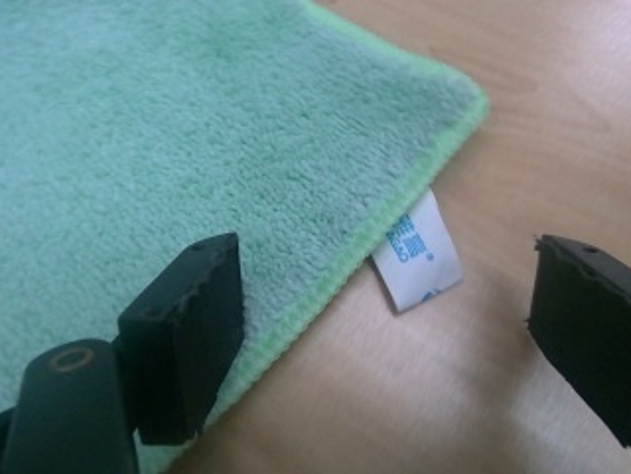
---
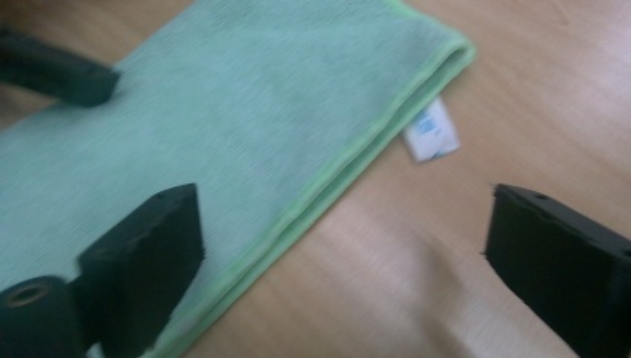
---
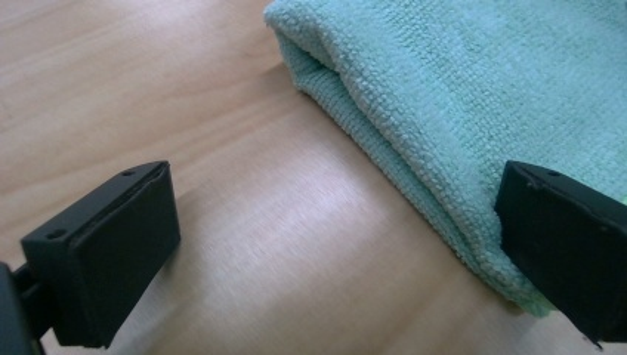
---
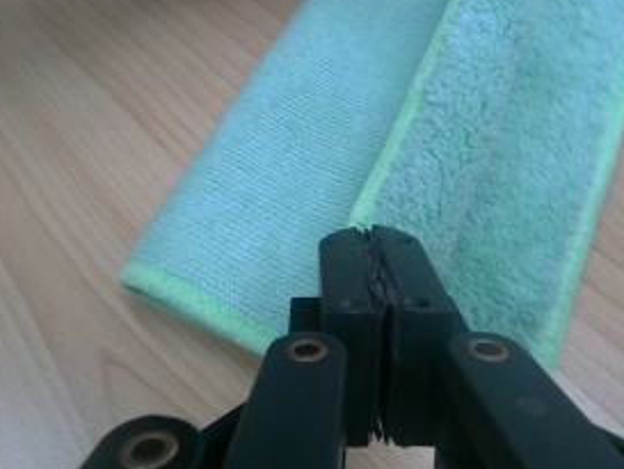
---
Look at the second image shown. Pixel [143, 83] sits 15.1 centimetres from the camera.
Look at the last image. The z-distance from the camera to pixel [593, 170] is 15.9 centimetres.
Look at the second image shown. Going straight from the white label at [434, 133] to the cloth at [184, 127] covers 10.8 centimetres.
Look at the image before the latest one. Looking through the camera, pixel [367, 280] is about 9.3 centimetres away.
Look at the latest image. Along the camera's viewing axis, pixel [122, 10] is 22.2 centimetres out.
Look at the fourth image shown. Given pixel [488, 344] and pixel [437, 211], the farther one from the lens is pixel [437, 211].
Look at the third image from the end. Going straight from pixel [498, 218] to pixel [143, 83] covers 15.5 centimetres.
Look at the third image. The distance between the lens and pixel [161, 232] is 7.7 centimetres.
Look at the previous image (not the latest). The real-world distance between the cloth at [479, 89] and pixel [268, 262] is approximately 8.3 centimetres.
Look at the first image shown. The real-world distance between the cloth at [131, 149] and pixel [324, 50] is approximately 5.8 centimetres.
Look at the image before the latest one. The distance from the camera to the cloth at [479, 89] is 9.9 centimetres.
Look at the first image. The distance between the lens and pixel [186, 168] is 10.6 centimetres.
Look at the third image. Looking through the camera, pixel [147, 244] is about 7.2 centimetres away.
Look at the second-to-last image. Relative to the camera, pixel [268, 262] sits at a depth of 9.4 centimetres.
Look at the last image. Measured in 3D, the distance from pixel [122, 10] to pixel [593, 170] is 20.2 centimetres.
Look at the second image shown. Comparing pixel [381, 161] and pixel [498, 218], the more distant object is pixel [381, 161].
